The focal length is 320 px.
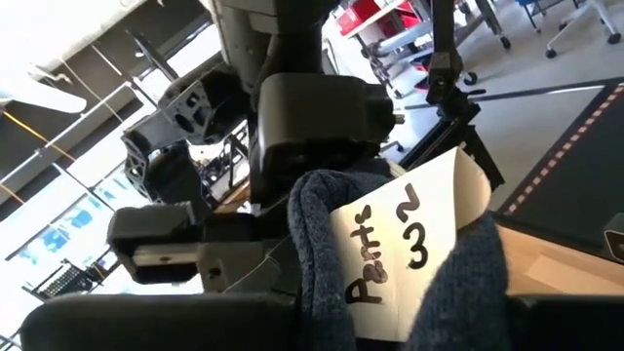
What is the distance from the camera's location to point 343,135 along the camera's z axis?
0.135 m

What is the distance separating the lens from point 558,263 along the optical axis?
361 mm

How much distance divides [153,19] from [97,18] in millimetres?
539

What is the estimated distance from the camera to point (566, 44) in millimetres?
2155

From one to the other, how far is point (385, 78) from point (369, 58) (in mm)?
315

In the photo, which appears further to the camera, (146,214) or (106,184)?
(106,184)

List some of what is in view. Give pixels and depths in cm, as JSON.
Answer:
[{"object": "white tag", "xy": [409, 255], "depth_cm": 6.5}]

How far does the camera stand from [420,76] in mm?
3643

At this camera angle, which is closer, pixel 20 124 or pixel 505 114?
pixel 505 114

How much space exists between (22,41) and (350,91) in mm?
4194

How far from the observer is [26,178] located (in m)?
3.427

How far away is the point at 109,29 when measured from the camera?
3409 mm

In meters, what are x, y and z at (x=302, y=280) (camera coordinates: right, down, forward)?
(-0.003, 0.021, 0.065)

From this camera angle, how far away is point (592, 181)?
1.320 meters

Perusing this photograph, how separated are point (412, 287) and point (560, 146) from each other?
1935 mm

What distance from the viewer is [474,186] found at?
6.4 cm

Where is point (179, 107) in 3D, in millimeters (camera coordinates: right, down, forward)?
(-103, -54, 240)

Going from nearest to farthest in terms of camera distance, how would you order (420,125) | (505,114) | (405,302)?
(405,302) < (505,114) < (420,125)
